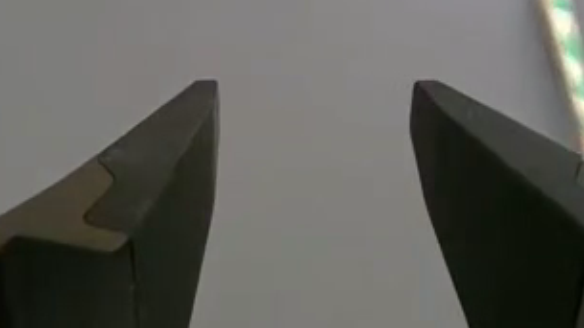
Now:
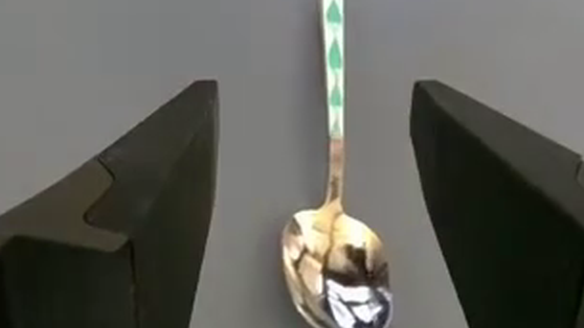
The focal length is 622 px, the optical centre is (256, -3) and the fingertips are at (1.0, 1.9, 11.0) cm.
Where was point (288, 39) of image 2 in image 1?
[507, 32]
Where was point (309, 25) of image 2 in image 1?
[528, 14]
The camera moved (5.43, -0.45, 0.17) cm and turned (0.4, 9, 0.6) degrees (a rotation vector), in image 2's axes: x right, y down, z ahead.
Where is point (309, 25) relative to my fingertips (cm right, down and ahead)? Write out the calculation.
In image 1: (528, 14)
Lens distortion: small
With the camera's turn undone = (528, 14) rotated by (-0.4, -9, -0.6) degrees = (418, 15)
Parallax in x = 418 − 309 = 109 px
Pixels from centre = 418 − 256 = 162 px
Depth = (focal length × move right − pixels from centre × move ahead) / parallax = (622 × 5.43 − 162 × 0.17) / 109 = (3377.46 − 27.54) / 109 = 3349.92 / 109 = 30.7 cm
Right of the camera = (x − centre x) × depth / focal length = (309 − 256) × 30.7 / 622 = 2.6 cm
Down from the camera = (y − centre y) × depth / focal length = (25 − (-3)) × 30.7 / 622 = 1.4 cm
From the fingertips = (right, down, depth) − fingertips = (2.6, 1.4, 30.7) − (1.0, 1.9, 11.0) = (1.6, -0.5, 19.7) cm
Between the fingers? no
